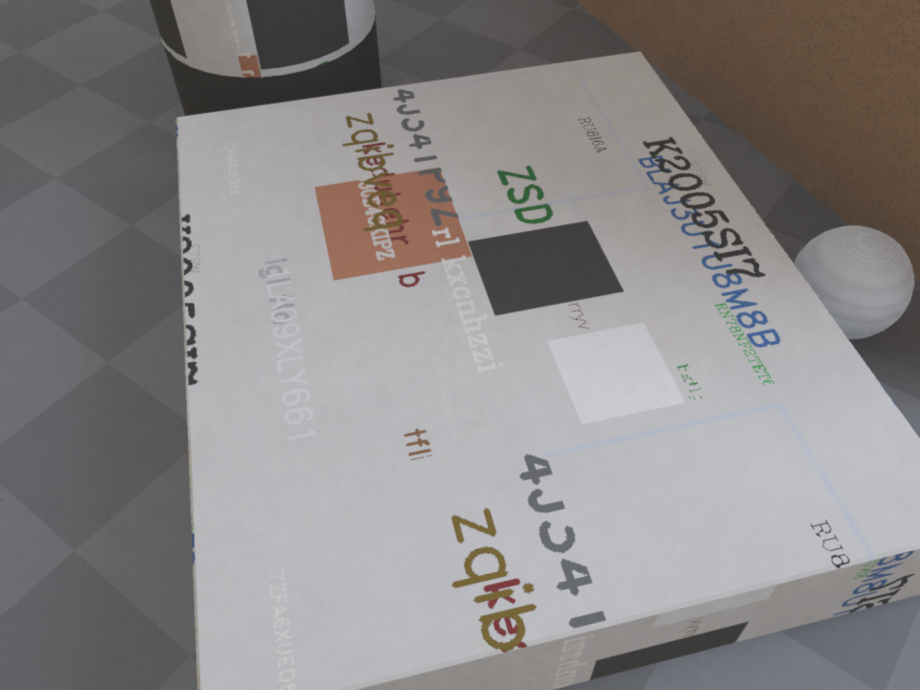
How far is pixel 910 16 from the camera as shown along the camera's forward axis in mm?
264

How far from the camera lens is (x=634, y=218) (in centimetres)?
26.5

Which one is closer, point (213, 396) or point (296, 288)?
point (213, 396)

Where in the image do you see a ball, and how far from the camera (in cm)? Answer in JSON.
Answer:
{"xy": [858, 278], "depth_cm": 25.4}

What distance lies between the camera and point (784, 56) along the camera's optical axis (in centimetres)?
31.7

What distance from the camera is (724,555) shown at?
0.190 meters

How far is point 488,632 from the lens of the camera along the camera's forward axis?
179 mm

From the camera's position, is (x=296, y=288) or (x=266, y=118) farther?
(x=266, y=118)

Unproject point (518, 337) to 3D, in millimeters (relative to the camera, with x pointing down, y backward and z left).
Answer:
(-2, -233, -17)

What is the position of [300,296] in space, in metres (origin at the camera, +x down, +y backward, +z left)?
(-0.014, -0.244, 0.047)

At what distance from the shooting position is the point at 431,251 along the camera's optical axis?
256mm

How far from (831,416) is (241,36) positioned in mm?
236

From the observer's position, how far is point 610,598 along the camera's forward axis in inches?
7.24

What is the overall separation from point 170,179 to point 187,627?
19.2cm

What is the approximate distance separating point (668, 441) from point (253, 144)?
178 mm

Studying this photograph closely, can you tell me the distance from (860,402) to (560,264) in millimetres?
92

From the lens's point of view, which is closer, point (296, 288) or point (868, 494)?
point (868, 494)

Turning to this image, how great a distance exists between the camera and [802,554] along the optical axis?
0.190 metres
